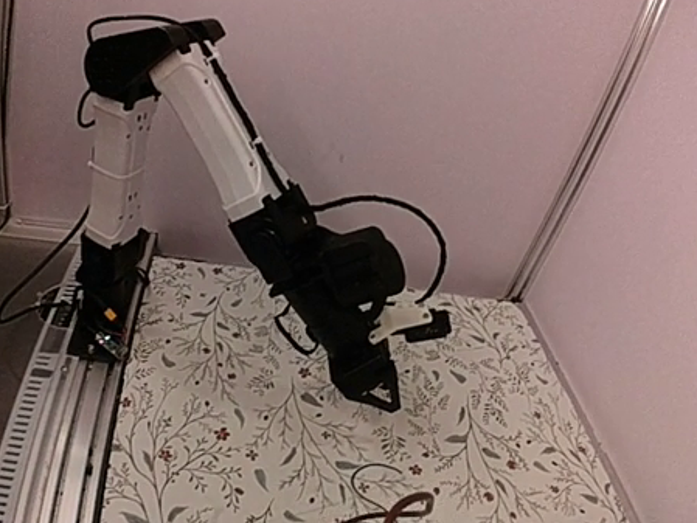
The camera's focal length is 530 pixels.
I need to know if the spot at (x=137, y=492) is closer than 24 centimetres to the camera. No
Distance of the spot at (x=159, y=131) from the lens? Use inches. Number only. 31.7
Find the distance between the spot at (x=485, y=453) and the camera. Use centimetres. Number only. 68.8
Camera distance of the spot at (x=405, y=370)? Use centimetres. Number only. 79.2
